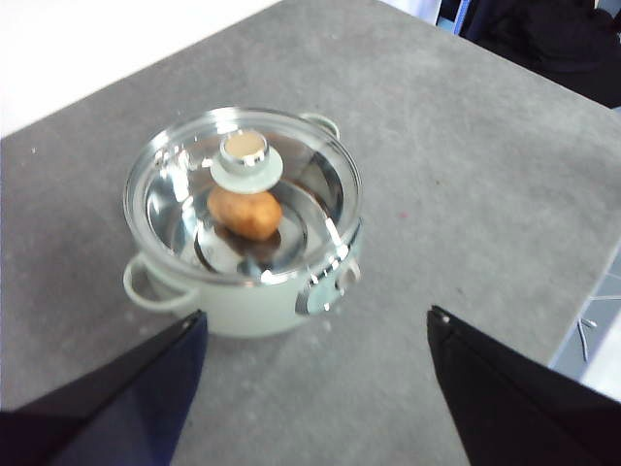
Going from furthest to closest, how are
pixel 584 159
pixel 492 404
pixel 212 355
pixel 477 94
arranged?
pixel 477 94 > pixel 584 159 > pixel 212 355 > pixel 492 404

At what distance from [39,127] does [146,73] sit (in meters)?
0.197

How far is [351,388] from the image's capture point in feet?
1.565

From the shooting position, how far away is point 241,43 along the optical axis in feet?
2.773

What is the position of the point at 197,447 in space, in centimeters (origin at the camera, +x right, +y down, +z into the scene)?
(-11.9, 21.1, 43.7)

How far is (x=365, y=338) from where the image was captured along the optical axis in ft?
1.679

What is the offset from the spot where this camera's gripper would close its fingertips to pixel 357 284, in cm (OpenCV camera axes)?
(5.0, 3.7, 41.9)

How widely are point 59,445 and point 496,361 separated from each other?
3.26 inches

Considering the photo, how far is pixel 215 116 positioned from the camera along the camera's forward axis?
50.9 centimetres

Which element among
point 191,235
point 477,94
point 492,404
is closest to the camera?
point 492,404

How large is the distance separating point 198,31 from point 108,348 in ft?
2.016

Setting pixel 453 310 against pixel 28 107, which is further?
pixel 28 107

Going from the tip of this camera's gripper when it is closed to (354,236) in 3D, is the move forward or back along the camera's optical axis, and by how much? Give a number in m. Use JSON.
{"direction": "forward", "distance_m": 0.321}

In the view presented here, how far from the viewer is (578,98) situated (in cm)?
79.7

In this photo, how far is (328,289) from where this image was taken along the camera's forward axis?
17.70 inches

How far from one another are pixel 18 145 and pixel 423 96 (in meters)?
0.651

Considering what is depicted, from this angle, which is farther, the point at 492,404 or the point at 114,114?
the point at 114,114

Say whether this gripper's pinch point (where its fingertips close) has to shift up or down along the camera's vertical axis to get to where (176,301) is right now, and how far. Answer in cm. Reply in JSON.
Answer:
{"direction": "down", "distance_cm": 3.4}

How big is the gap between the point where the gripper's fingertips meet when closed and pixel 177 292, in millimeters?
310

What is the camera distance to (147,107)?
0.722m

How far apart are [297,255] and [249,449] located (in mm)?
215

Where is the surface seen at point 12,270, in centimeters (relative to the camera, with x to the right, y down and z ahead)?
(-37.1, 4.5, 53.8)

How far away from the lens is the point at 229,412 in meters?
0.457

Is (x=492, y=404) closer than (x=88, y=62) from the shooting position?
Yes

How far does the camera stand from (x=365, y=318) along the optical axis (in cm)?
52.6

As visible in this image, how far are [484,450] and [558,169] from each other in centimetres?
69.5

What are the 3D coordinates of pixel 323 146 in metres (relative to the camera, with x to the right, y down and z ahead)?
(0.007, -0.102, 0.513)
